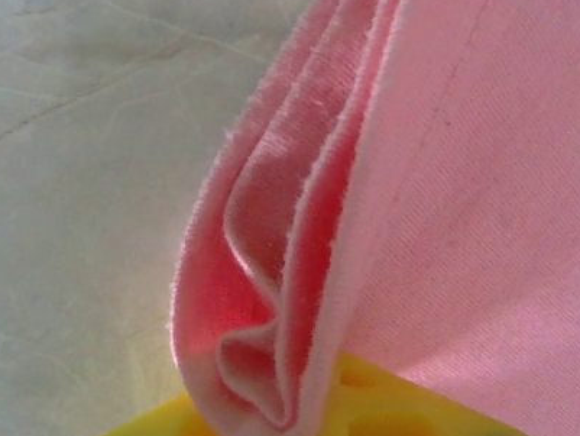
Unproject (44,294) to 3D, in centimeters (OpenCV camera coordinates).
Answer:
(-3.5, 1.1, 8.1)

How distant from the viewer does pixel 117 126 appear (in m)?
0.074

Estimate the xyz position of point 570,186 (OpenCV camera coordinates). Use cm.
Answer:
(4.3, -0.5, 8.6)

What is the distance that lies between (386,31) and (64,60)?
40 mm

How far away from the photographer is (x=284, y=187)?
2.89 inches

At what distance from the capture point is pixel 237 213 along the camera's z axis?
0.076 meters

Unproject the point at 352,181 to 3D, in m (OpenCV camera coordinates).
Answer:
(0.008, -0.005, 0.072)

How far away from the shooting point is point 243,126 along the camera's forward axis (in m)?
0.077

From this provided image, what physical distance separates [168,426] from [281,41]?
5.1 cm

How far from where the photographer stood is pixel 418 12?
0.070 meters

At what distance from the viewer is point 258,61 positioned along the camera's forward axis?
7.5 cm

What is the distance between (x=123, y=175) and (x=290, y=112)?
2.4cm

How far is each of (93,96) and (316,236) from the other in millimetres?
34

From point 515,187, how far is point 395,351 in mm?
31

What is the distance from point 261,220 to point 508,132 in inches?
1.50

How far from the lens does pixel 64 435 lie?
9.1 cm

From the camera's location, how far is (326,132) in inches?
2.82

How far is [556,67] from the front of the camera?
0.259ft
